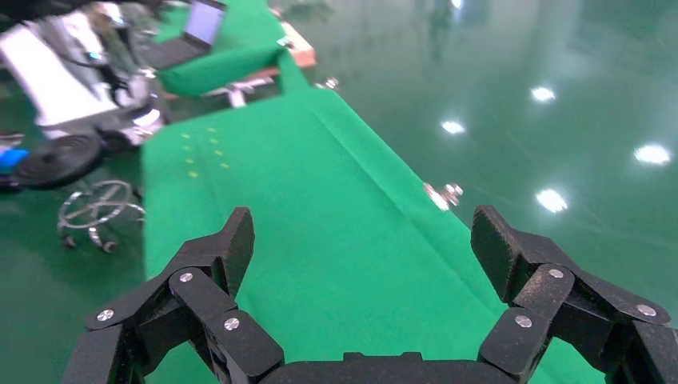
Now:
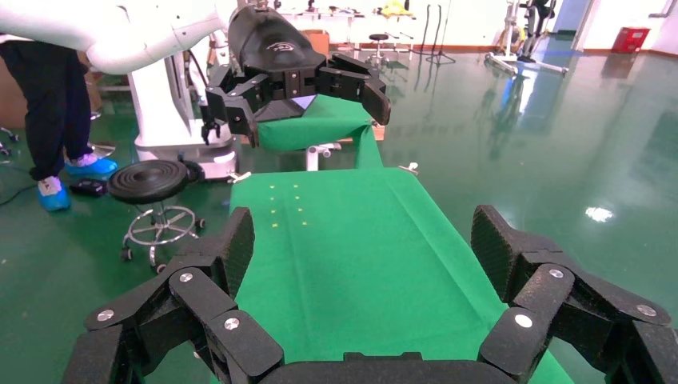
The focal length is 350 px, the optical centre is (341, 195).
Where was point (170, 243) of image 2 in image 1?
[112, 219]
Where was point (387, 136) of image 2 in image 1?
[323, 58]
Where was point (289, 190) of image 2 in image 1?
[205, 135]
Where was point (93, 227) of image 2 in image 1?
[24, 223]
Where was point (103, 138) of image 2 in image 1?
[8, 126]
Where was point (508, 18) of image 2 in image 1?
out of view
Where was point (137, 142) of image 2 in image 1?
[39, 123]
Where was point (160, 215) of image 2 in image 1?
[91, 194]
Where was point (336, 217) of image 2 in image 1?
[257, 152]
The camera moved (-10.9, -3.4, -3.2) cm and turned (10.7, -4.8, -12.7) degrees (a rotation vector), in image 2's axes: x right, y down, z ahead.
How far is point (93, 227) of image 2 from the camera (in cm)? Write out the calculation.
Match in image 1: (24, 223)
Lens distortion: small
With the camera's turn undone = (24, 223) rotated by (-10.7, 4.8, 12.7) degrees = (64, 221)
Parallax in x = 64 - 93 = -29 px
Pixels from centre = 64 - 341 = -277 px
Depth = (focal length * move right - pixels from centre * move ahead) / parallax = (350 * (-10.9) - (-277) * (-3.2)) / (-29) = (-3815 - 886.4) / (-29) = -4701.4 / (-29) = 162.1 cm
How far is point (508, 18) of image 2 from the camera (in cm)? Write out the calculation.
Match in image 1: out of view, so can't triangulate
Estimated depth: about 423.2 cm
